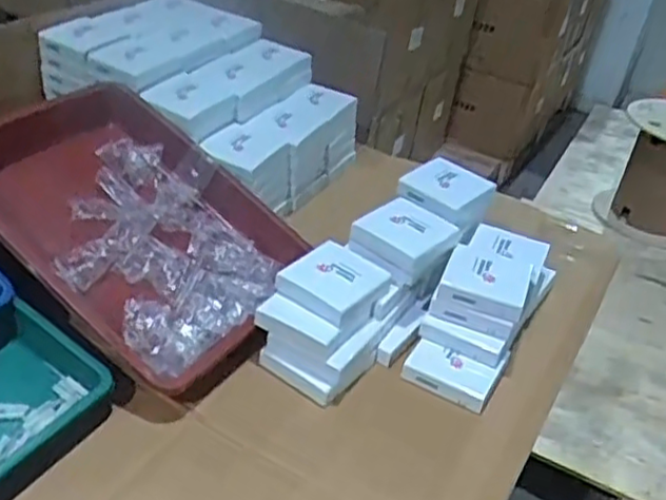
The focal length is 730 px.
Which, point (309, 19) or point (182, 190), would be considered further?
point (309, 19)

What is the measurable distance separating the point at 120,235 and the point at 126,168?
0.319ft

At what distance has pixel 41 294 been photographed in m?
0.657

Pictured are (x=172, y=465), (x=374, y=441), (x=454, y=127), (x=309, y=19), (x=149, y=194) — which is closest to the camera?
(x=172, y=465)

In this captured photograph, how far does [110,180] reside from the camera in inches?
31.16

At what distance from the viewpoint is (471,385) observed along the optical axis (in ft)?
2.389

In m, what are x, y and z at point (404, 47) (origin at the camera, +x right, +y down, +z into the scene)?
(0.167, -0.474, 1.711)

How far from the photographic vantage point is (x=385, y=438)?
0.687 m

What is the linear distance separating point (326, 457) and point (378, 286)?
178 mm

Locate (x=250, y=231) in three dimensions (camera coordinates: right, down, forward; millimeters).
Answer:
(-95, -21, 832)

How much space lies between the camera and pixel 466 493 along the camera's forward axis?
66.8cm

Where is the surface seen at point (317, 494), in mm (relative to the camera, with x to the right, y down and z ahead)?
(-13, 206, 614)

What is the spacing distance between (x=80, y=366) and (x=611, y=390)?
54.52 inches

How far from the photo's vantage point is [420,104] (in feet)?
6.392

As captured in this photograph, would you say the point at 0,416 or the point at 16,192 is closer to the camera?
the point at 0,416

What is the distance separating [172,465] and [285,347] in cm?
15.5

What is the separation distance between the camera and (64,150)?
2.530 feet

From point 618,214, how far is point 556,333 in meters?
1.836

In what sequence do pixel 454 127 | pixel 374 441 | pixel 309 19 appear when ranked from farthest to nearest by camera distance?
pixel 454 127
pixel 309 19
pixel 374 441

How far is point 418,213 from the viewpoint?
79.6cm

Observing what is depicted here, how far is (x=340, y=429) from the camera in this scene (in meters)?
0.676

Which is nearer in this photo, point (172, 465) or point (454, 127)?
point (172, 465)

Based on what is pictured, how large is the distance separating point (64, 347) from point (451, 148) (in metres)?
1.878
